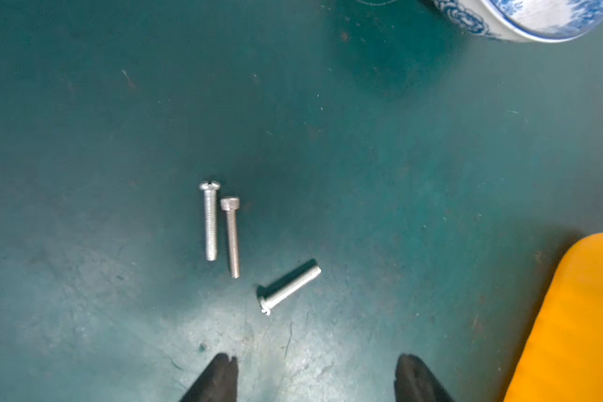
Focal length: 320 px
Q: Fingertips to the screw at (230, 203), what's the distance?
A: ~3.0 in
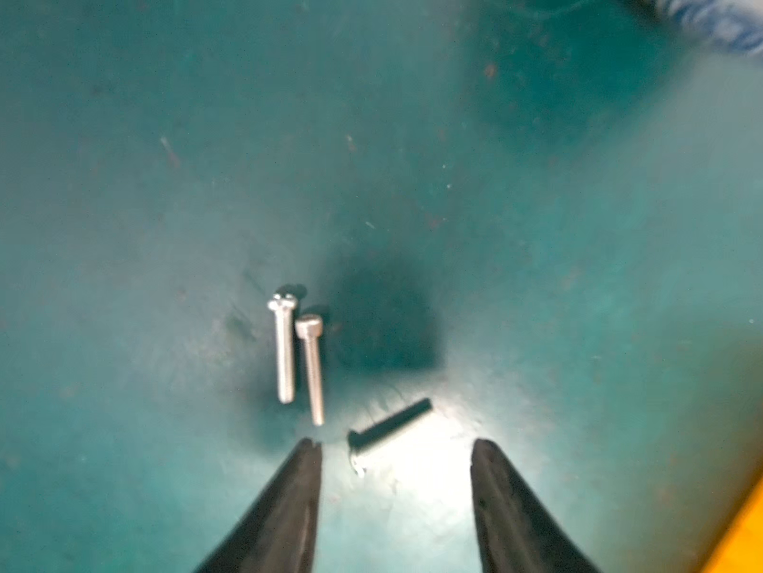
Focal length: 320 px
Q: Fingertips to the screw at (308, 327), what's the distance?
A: ~1.8 in
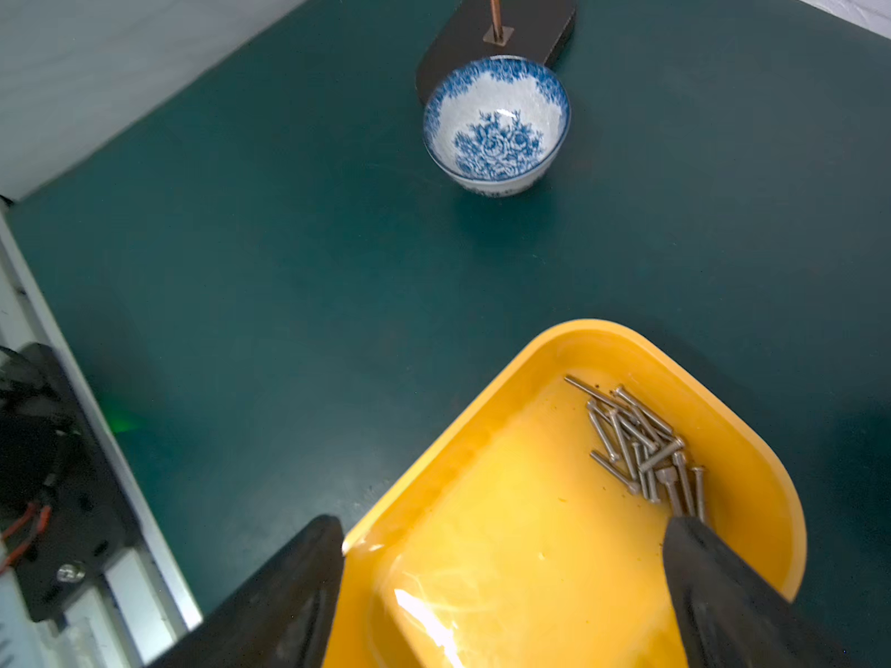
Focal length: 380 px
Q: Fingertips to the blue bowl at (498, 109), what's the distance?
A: ~13.3 in
